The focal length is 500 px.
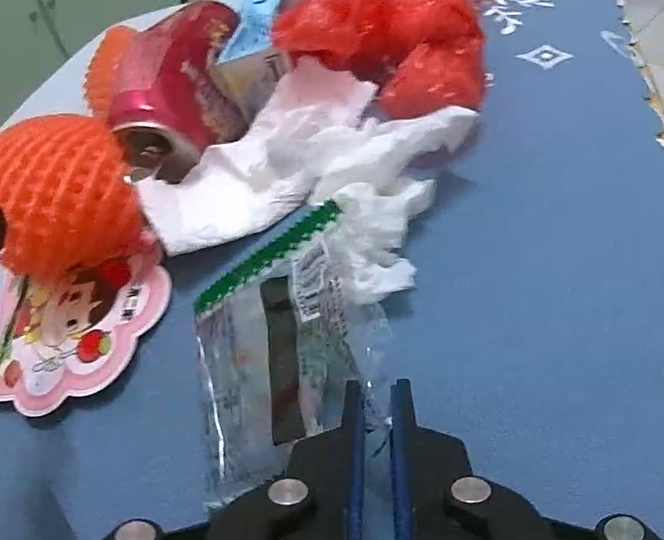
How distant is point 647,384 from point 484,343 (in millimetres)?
56

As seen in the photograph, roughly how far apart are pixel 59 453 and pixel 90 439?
0.017 meters

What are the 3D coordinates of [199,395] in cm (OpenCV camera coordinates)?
(-4.7, 4.3, 16.4)

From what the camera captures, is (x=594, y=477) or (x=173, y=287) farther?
(x=173, y=287)

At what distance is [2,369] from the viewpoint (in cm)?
18.3

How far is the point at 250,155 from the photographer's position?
0.213 m

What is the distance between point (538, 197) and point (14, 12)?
5.013ft

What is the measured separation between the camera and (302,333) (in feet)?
0.464

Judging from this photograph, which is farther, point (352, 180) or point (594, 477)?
point (352, 180)

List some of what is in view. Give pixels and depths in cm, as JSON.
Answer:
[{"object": "table", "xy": [537, 219], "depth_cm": 18.0}]

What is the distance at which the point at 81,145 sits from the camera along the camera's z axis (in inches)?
6.99

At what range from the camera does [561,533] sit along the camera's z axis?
0.067 meters

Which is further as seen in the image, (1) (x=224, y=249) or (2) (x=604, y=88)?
(2) (x=604, y=88)

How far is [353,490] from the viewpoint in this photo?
80 millimetres

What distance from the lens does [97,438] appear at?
0.161m

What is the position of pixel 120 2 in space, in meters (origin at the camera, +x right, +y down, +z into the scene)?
(-0.685, -0.833, 1.290)

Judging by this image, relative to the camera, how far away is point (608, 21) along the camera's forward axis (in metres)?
0.275

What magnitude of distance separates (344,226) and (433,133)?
5.4 centimetres
